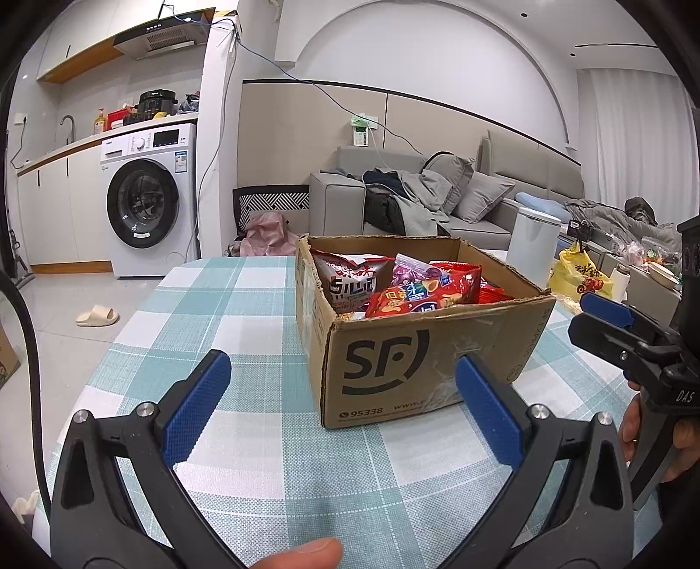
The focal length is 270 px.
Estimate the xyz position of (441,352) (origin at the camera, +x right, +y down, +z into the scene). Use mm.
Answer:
(74, 59, 189)

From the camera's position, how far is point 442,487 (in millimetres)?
163

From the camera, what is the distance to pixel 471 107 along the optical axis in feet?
7.793

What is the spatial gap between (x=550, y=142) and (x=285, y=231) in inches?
149.14

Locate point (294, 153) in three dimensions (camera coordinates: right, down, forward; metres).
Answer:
(-0.464, -1.142, 2.333)

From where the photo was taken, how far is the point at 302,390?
0.883 feet

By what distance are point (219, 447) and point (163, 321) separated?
9.55 inches

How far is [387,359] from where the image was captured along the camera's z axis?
0.180 m

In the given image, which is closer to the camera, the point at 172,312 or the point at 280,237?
the point at 172,312

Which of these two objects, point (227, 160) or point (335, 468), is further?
point (227, 160)

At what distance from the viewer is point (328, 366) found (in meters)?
0.174

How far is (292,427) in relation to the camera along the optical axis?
0.731 ft

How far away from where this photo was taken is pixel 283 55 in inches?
74.51

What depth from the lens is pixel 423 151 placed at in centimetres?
253.3

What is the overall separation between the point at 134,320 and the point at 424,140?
288.0 cm

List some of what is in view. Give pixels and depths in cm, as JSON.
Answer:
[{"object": "cardboard box", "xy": [419, 363], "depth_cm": 18.9}]

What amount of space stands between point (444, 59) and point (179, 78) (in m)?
2.798

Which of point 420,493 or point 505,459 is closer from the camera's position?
point 505,459
